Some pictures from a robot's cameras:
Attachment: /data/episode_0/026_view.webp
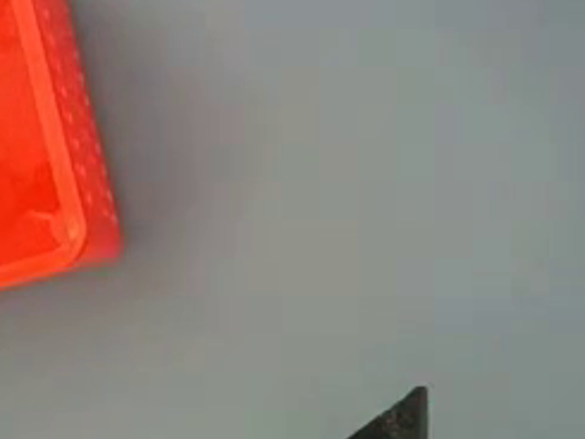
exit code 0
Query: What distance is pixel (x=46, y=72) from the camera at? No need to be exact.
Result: Roughly 0.19 m.
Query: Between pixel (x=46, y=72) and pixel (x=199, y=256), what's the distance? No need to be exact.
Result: Roughly 0.07 m.
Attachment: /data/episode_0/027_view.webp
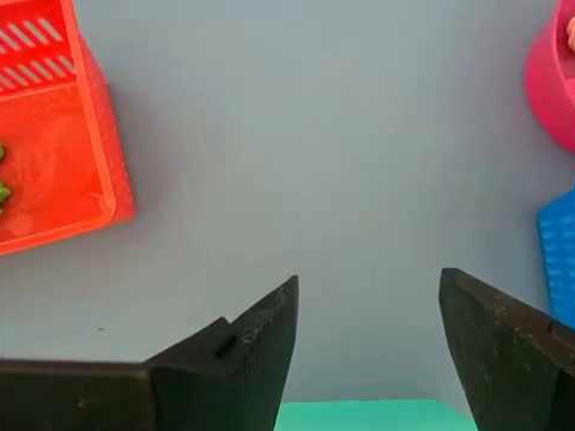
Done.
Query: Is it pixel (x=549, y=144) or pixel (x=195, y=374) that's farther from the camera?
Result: Pixel (x=549, y=144).
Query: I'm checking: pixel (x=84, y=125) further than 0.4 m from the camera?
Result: No.
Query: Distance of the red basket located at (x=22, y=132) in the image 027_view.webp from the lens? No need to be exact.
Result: Roughly 0.24 m.
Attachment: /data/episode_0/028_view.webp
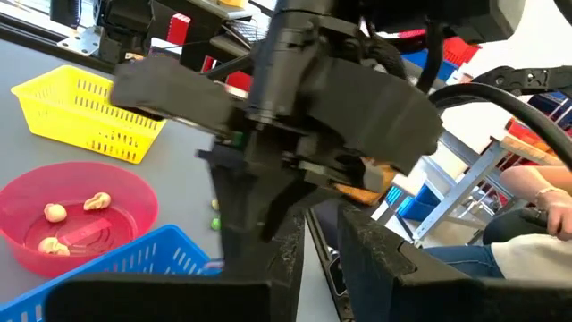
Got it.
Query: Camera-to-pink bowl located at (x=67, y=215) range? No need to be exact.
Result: Roughly 0.29 m.
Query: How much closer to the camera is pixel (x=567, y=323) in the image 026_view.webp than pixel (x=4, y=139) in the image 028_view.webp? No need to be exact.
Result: 0.11 m.
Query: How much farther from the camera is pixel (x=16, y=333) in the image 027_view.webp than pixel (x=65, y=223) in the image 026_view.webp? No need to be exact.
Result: 0.04 m.
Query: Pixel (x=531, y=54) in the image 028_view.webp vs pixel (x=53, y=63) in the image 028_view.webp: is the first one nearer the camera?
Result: No.
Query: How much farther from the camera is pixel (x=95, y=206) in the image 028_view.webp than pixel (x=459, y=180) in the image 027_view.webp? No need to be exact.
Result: 0.07 m.
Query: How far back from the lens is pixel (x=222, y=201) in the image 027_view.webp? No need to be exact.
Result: Roughly 0.23 m.
